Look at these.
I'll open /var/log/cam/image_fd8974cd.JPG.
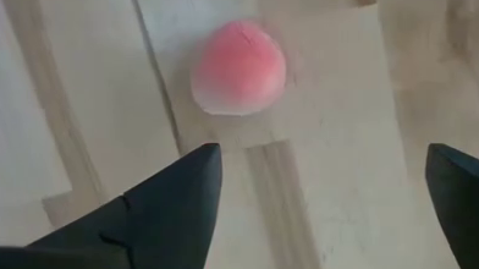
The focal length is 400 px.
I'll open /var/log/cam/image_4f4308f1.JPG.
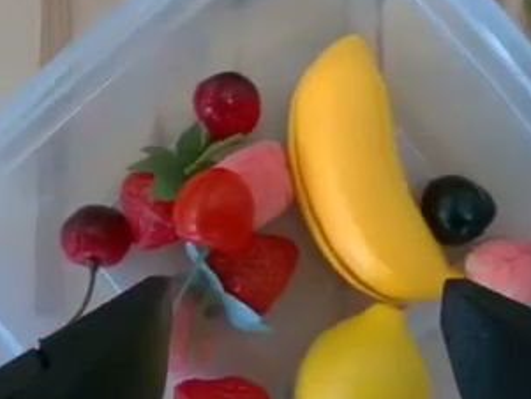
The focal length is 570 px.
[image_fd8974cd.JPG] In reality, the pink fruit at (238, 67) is 4 centimetres wide.
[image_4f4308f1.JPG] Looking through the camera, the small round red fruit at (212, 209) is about 18 centimetres away.
